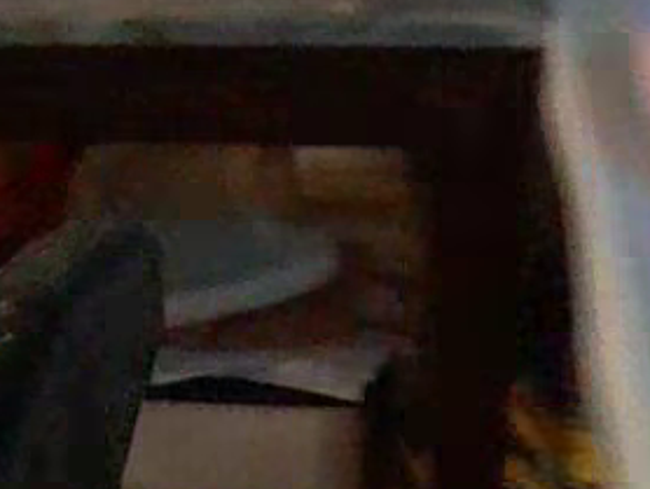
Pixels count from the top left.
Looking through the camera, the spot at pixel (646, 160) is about 0.35 m away.
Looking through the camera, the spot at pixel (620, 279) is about 0.29 m away.
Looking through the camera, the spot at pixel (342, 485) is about 0.99 m away.
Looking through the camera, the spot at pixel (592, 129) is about 0.38 m away.
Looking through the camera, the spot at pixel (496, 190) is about 0.55 m away.
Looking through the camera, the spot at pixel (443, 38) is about 0.49 m away.
